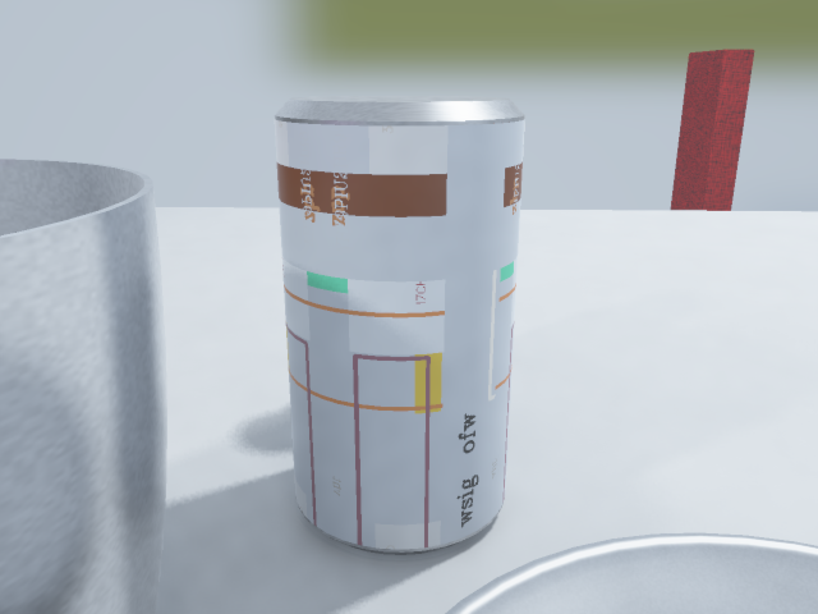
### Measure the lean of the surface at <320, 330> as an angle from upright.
approximately 0°

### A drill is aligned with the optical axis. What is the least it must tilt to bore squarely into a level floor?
approximately 72°

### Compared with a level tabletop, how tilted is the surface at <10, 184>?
approximately 89°

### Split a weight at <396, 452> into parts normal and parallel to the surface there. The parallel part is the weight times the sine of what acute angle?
approximately 90°

